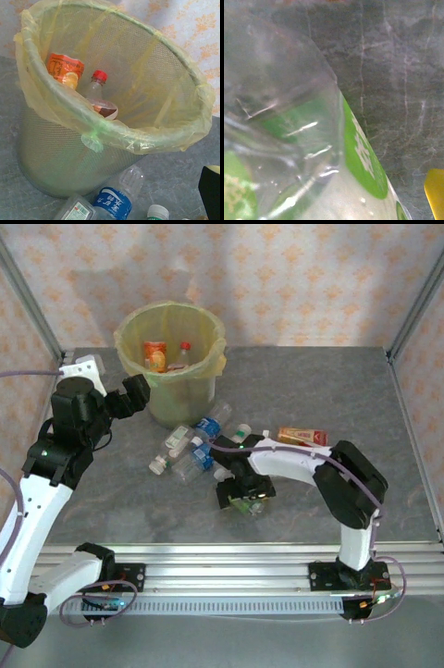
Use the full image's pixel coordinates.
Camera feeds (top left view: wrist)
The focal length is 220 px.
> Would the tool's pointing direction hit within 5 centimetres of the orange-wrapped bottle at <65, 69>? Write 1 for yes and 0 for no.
0
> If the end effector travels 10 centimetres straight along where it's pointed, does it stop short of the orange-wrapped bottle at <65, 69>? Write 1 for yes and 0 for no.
1
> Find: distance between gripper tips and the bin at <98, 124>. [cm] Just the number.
10.8
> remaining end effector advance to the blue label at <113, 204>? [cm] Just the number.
19.2
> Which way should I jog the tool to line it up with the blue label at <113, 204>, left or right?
right
